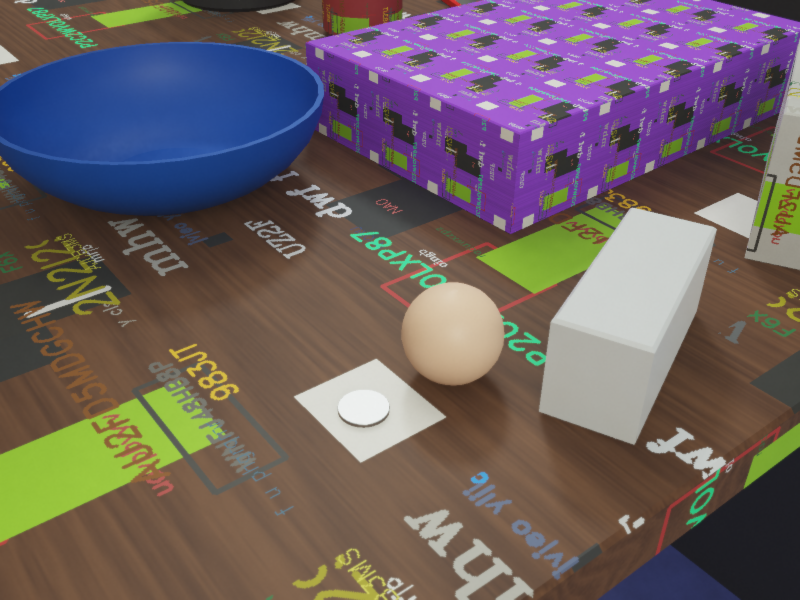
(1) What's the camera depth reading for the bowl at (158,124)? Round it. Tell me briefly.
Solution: 53 cm from the camera.
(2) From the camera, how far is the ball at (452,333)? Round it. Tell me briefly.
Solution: Looks like 32 cm.
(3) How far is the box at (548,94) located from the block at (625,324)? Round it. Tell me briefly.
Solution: approx 19 cm
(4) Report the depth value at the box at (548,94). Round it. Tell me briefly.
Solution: Looks like 45 cm.
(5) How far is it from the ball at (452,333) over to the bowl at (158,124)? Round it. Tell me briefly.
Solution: About 29 cm.
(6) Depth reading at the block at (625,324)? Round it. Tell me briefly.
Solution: 30 cm or so.
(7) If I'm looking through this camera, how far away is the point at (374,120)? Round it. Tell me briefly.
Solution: The camera is 49 cm from the point at (374,120).
